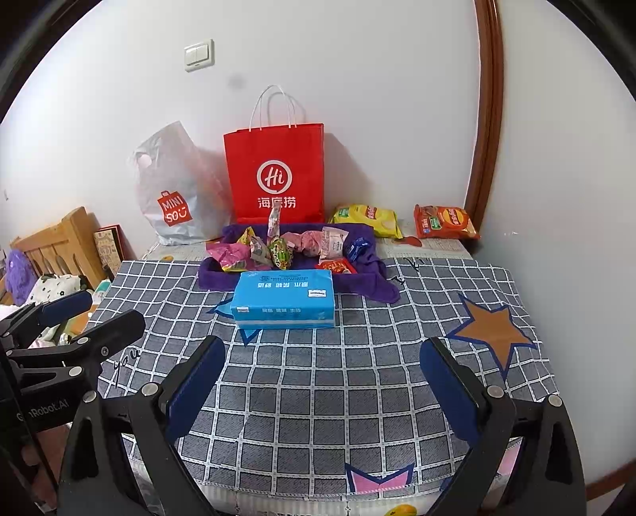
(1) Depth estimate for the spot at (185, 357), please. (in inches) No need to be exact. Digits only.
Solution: 13
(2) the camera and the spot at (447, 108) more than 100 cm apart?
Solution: No.
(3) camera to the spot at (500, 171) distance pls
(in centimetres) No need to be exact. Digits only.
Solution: 52
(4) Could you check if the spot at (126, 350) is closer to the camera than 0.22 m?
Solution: No.
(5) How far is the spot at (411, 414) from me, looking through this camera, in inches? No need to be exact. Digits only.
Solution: 10
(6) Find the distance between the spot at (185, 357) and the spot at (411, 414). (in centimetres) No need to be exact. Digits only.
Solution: 33
